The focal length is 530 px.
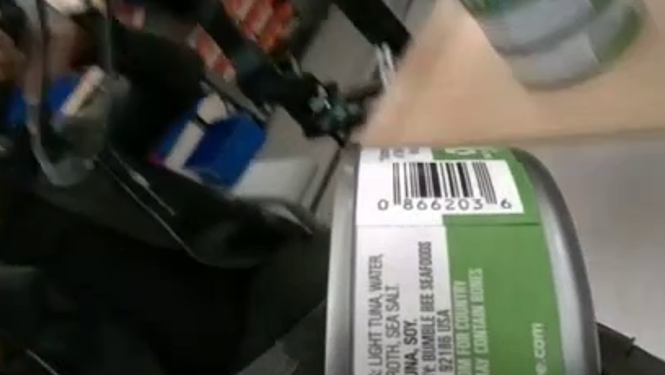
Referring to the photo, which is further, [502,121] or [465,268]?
[502,121]

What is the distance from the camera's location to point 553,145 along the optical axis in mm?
291

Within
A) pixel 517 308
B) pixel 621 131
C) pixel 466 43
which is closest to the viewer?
pixel 517 308

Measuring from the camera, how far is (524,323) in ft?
0.214

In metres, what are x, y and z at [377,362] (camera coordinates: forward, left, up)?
(0.065, -0.006, -0.022)

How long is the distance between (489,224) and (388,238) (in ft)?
0.049

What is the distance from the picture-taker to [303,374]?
2.59 inches

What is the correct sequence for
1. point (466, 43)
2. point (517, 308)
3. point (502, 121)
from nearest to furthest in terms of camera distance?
1. point (517, 308)
2. point (502, 121)
3. point (466, 43)

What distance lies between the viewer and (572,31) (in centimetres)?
27.3

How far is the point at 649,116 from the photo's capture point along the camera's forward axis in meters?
0.246

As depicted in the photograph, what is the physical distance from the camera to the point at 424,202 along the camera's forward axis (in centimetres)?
7.9

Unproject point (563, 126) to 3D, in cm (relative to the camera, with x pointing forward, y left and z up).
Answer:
(28.4, -12.8, 3.4)

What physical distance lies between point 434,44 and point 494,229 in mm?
398

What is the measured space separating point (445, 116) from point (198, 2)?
177 millimetres

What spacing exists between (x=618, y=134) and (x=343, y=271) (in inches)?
9.40

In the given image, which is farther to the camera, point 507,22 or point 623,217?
point 623,217

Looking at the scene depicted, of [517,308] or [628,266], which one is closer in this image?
[517,308]

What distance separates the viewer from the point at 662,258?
0.348m

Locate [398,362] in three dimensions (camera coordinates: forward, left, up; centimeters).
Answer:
(6.4, -0.8, -2.2)

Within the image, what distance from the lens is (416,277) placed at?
7.0 cm

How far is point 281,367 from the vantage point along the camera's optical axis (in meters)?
0.068

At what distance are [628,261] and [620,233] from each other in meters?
0.026

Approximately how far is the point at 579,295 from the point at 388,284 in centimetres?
2.6
